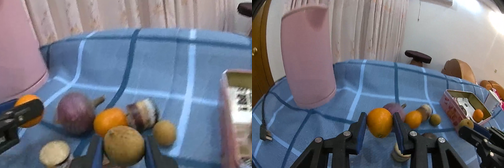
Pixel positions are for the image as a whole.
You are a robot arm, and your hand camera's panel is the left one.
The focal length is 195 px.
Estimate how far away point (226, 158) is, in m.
0.150
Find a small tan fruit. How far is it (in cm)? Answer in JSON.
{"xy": [164, 133], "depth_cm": 20.0}
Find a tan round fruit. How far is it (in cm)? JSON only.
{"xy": [124, 146], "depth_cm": 10.9}
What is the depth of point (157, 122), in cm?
21.3
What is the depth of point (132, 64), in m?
0.328
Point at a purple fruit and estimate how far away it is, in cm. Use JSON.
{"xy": [76, 117], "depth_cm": 21.9}
